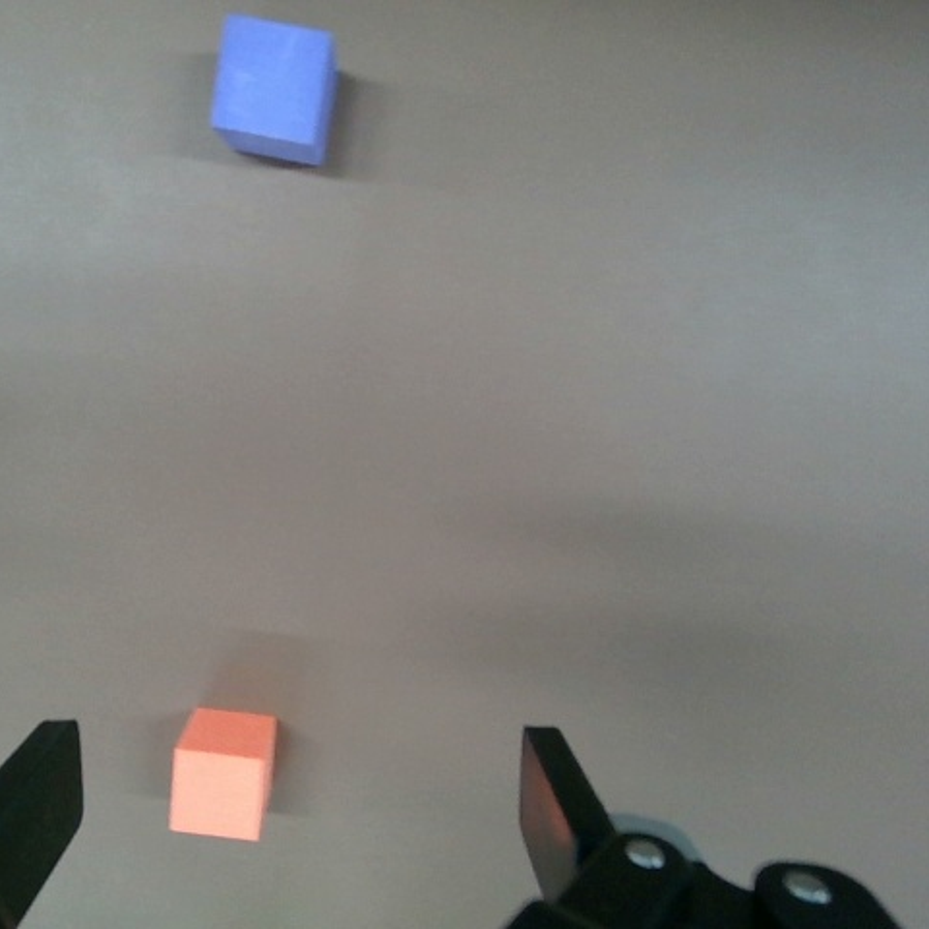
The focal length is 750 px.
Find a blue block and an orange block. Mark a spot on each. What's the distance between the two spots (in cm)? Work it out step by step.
Blue block: pixel (271, 107), depth ≈ 42.0 cm
Orange block: pixel (225, 749), depth ≈ 50.9 cm
Offset across the image ≈ 39.8 cm
Depth offset = 50.9 − 42.0 = 8.9 cm
Total distance = √(offset across the image² + depth offset²) = √(39.8² + 8.9²) = 40.8 cm
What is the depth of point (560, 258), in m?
0.486
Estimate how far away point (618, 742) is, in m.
0.552
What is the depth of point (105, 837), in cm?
58.1
